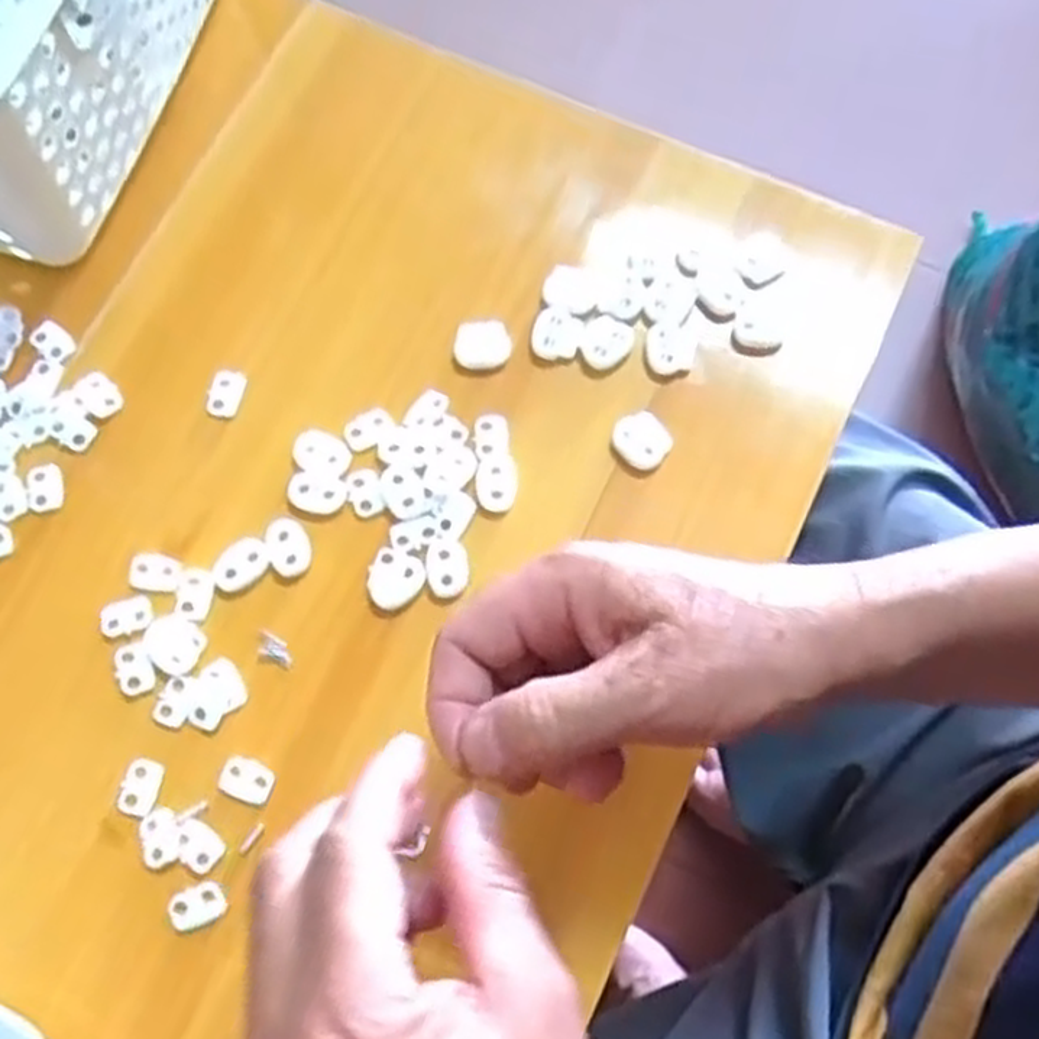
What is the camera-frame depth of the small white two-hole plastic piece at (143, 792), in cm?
39.0
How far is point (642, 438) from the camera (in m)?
0.421
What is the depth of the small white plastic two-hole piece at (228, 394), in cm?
43.9
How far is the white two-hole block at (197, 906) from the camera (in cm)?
37.7
